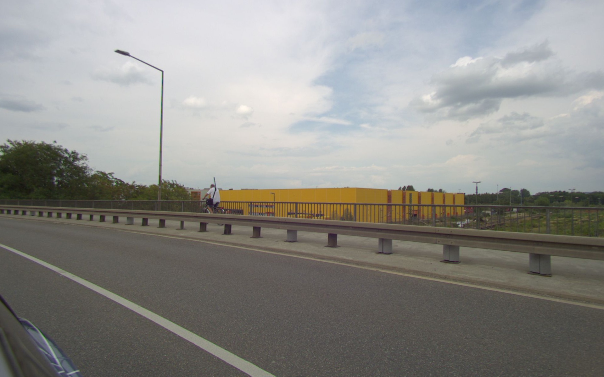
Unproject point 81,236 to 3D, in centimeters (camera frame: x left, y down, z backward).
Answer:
(646, 143, -938)

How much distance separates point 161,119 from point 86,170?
29.5 metres

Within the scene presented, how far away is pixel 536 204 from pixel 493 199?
0.84 metres

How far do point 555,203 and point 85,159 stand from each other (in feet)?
161

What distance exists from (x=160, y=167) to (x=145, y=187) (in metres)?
39.0

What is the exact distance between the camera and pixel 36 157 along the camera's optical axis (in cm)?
3608

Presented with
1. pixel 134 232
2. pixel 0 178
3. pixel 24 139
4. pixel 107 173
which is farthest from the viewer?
pixel 107 173

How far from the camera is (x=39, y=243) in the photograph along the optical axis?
821 centimetres

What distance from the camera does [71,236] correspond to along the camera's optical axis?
9310 millimetres

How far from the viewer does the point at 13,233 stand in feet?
34.3

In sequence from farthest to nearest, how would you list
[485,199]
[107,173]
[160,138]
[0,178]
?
[107,173] → [0,178] → [160,138] → [485,199]

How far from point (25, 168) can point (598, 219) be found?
5112 cm

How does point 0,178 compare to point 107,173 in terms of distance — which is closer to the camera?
point 0,178

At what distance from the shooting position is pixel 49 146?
3775cm

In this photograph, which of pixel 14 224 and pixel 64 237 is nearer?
pixel 64 237

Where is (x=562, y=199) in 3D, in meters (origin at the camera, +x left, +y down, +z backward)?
(-5.84, 0.27, -6.91)

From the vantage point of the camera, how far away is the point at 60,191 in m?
37.5

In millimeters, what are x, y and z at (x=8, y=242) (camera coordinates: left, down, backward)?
(7777, 1436, -8454)

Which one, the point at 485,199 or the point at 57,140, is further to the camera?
the point at 57,140

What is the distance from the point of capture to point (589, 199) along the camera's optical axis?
21.8ft

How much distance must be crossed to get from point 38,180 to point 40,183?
11.0 feet

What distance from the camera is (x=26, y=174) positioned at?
116 feet

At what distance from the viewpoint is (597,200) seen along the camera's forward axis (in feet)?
21.5
